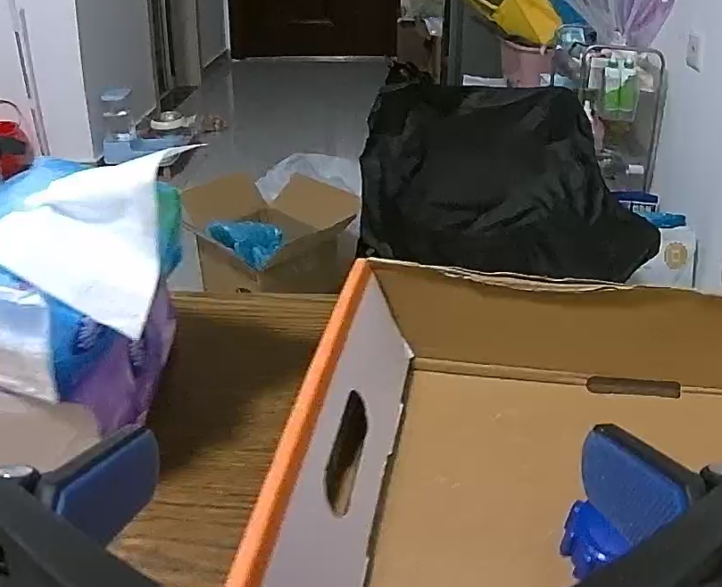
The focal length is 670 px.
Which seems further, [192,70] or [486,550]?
[192,70]

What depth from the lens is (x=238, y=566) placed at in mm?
191

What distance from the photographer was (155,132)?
2754 mm

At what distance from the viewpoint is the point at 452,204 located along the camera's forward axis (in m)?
1.369

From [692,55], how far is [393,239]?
0.985 metres

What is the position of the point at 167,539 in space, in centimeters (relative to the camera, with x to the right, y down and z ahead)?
(-8.8, 11.3, 28.3)

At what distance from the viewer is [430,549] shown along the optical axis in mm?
280

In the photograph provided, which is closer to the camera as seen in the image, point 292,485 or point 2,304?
point 292,485

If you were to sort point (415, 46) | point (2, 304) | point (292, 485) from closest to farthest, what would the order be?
point (292, 485) < point (2, 304) < point (415, 46)

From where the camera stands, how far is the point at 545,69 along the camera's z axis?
2.070 metres

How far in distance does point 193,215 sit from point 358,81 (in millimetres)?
2384

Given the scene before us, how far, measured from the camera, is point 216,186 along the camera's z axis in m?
1.871

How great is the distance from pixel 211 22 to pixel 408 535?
4.258 metres

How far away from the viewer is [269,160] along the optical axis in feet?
8.967

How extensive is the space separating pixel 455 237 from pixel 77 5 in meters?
1.811

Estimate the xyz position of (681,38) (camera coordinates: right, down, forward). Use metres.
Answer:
(0.874, -0.689, 1.580)

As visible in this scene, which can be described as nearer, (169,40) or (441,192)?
(441,192)

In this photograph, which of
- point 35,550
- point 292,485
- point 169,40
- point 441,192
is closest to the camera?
point 35,550

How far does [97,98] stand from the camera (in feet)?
8.223

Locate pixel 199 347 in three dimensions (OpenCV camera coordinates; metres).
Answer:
(-0.101, 0.034, 0.409)

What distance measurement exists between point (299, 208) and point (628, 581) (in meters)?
1.758

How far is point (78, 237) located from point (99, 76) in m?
2.556

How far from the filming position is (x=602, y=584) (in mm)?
68
